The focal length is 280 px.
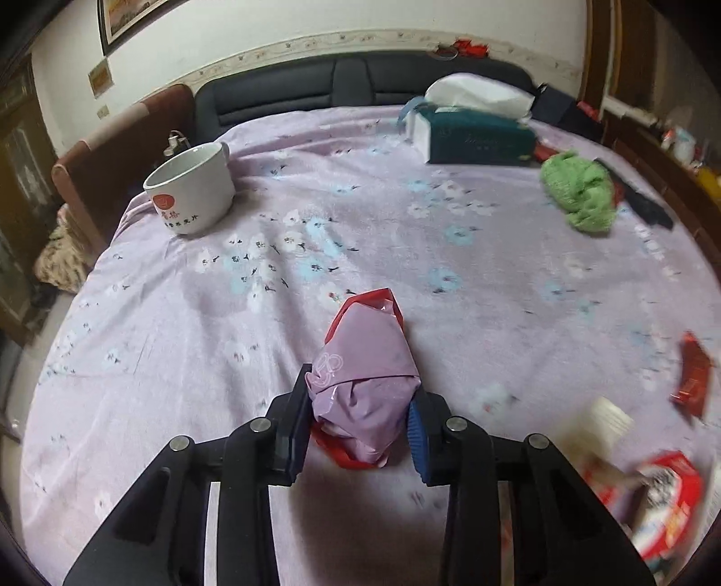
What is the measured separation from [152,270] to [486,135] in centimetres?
35.7

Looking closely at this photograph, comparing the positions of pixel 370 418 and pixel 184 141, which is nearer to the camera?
pixel 370 418

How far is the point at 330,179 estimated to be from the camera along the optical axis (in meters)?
0.251

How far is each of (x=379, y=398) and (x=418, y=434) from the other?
0.019 meters

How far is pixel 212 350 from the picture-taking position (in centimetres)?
14.7

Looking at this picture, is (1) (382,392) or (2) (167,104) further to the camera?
(2) (167,104)

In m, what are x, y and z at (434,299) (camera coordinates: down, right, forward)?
(0.000, 0.045, 0.163)

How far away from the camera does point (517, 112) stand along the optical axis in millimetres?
236

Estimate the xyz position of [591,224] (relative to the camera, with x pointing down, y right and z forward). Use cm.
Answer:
(-7.1, 21.9, 18.5)

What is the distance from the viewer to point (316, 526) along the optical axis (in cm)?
9.0

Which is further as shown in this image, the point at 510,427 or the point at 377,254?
the point at 377,254

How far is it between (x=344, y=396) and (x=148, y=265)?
0.229 meters

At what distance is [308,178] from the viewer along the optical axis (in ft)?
0.834

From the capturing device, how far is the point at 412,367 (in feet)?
0.336

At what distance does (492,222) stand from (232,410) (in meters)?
0.230

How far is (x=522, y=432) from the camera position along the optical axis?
0.110 meters

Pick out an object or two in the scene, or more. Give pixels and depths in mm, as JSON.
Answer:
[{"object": "lilac flowered tablecloth", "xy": [225, 316], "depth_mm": 162}, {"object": "green cloth", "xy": [579, 192], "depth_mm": 183}, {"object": "crumpled pink-and-red wrapper", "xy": [367, 383], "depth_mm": 93}, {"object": "teal tissue box", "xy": [478, 140], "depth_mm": 243}, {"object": "white mug", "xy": [192, 189], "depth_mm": 190}]

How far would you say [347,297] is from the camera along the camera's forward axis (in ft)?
0.550
